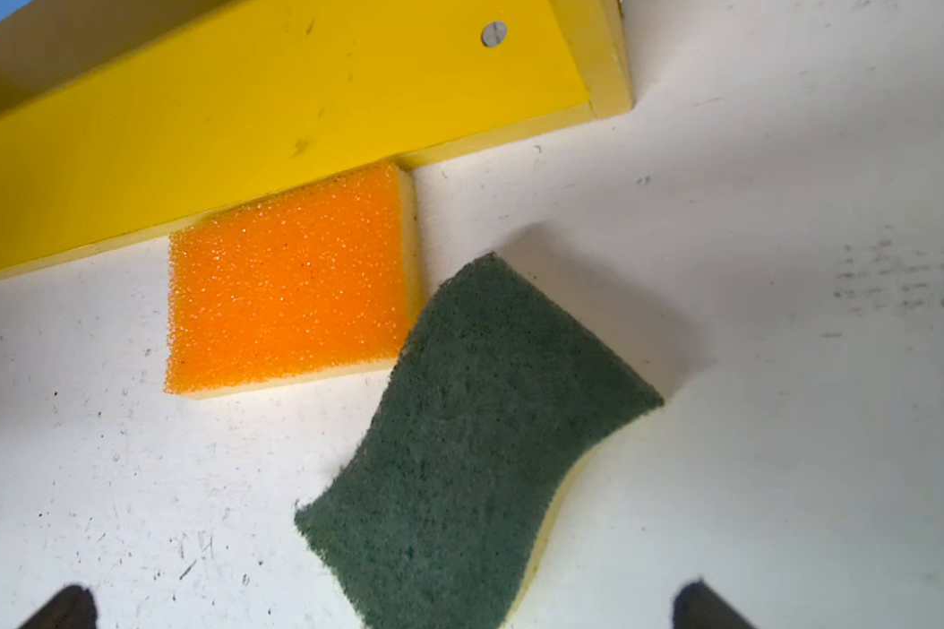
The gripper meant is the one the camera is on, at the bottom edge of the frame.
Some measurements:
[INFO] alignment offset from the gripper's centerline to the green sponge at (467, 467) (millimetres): right: 24 / down: 43
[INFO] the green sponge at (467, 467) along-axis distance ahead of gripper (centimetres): 7.6
